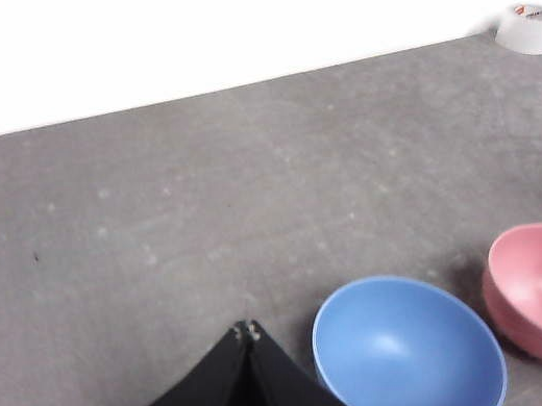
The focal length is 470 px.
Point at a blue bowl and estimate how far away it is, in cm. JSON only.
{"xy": [409, 357], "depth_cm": 44.5}
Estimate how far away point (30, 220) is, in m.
0.601
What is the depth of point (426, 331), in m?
0.442
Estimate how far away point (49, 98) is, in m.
0.737
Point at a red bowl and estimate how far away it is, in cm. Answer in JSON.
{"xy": [526, 284], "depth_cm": 51.3}
